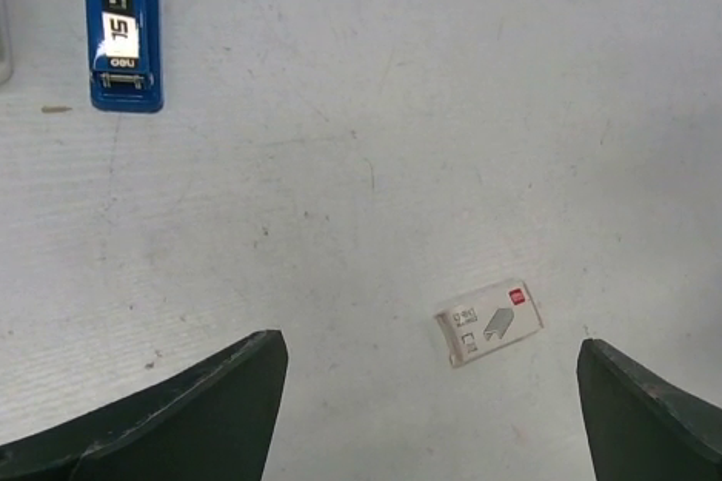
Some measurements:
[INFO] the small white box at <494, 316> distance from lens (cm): 34.4
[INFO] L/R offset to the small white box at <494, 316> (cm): right 2.9
